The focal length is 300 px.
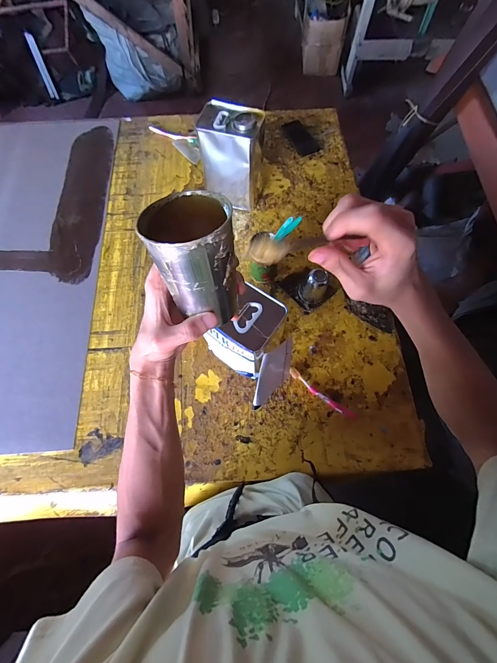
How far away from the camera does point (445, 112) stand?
3.985ft

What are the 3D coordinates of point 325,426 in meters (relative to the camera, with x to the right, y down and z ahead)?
(0.177, 0.218, 0.678)

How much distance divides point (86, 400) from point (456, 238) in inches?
64.16

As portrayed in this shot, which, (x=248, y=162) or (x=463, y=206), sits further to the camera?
(x=463, y=206)

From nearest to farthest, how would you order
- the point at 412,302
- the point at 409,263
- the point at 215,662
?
the point at 215,662 → the point at 409,263 → the point at 412,302

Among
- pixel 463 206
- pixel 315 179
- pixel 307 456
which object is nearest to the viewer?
pixel 307 456

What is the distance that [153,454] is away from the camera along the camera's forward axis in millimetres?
328

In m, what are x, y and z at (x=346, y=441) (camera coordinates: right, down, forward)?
(0.221, 0.248, 0.668)

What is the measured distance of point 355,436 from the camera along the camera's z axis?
2.202ft

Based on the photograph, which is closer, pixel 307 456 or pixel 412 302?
pixel 412 302

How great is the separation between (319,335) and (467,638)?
1.987ft

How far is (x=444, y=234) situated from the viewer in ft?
4.56

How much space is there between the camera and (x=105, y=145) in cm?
104.1

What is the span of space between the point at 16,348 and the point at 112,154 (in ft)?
2.35

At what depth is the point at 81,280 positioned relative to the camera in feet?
2.71

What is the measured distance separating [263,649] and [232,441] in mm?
482

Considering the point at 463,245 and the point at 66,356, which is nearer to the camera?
the point at 66,356

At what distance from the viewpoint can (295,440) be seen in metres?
0.67

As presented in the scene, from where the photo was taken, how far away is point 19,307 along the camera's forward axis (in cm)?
80.3

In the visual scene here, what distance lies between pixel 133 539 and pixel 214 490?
366 mm

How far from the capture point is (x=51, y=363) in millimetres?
747

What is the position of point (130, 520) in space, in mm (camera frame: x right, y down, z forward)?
(-128, 204, 320)

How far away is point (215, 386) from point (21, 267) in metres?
0.67
